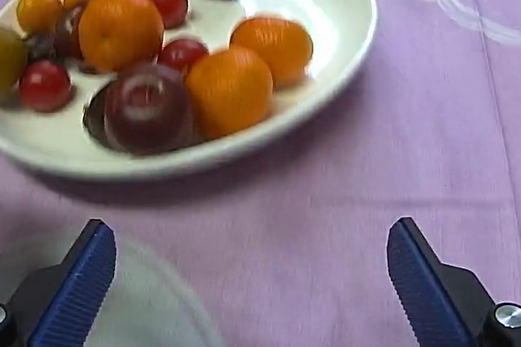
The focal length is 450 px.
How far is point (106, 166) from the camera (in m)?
0.174
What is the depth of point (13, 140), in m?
0.214
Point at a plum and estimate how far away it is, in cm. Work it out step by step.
Pixel: (148, 117)
Endpoints: (100, 115), (191, 104)
Apparent size = √((191 − 100)² + (115 − 104)²) = 92 px
Real size ≈ 3.6 cm
Distance from the camera = focal length × real size / apparent size = 450 × 3.6 / 92 = 17.6 cm
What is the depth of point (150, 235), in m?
0.192
